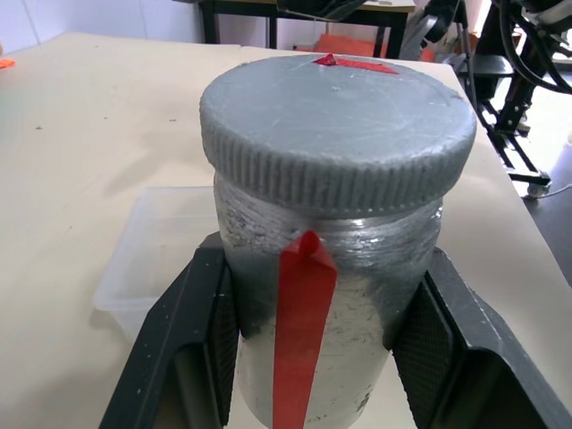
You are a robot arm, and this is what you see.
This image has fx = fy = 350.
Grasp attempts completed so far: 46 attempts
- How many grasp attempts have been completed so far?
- So far, 46 grasp attempts have been completed.
- Does the camera see the surface at (390, 309) from a shorter distance than the surface at (503, 223)? (yes/no)
- Yes
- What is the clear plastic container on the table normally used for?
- Holding or storing items
- What is the direct line distance between the surface at (220, 96) and the jar near (337, 297) in millimeters?
- 42 mm
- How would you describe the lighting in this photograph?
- The scene is brightly lit, and the tabletop is clearly visible.
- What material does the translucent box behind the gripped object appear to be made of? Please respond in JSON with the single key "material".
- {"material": "plastic"}
